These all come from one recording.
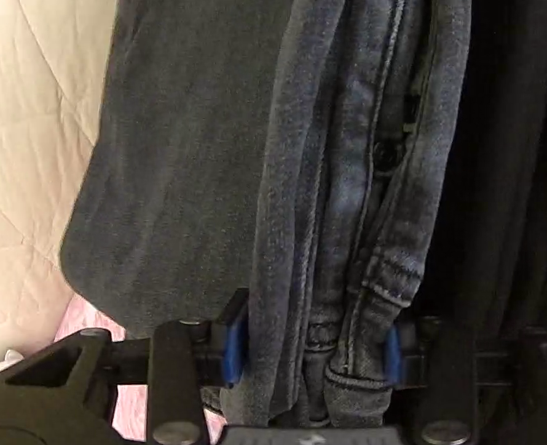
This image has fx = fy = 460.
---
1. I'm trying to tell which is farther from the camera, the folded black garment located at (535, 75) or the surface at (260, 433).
folded black garment located at (535, 75)
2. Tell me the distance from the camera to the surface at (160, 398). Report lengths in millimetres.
75
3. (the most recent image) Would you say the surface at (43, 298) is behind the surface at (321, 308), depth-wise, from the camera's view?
Yes
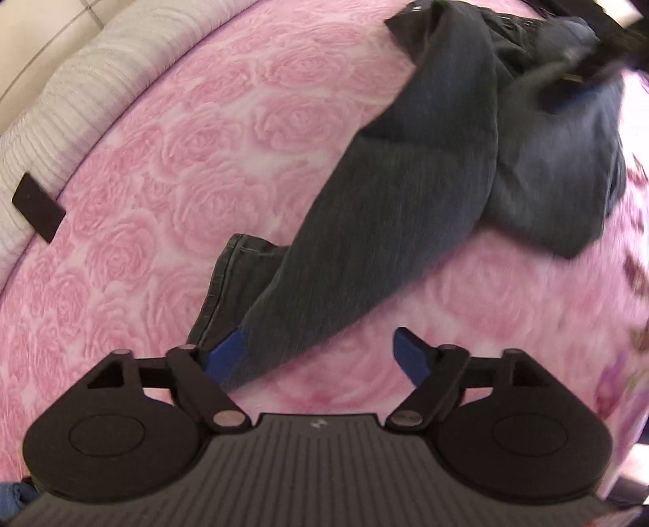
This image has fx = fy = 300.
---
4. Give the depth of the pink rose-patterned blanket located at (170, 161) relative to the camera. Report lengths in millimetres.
338
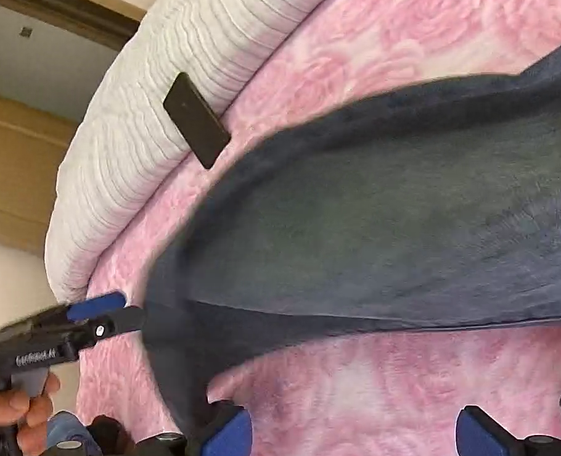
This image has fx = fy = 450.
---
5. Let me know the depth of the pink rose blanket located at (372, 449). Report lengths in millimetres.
304
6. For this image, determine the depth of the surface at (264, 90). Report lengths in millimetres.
636
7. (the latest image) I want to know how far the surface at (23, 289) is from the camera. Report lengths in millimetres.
1668
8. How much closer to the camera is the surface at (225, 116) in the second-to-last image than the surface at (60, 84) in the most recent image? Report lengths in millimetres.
2470
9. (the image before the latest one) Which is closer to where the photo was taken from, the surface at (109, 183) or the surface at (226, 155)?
surface at (226, 155)
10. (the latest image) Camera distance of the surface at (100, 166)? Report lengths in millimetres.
878
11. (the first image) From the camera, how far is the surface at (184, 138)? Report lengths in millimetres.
204
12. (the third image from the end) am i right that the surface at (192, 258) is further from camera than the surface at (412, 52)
Yes
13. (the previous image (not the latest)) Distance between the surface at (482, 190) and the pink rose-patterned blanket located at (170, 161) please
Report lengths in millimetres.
353
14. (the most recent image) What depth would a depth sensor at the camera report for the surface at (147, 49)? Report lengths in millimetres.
794
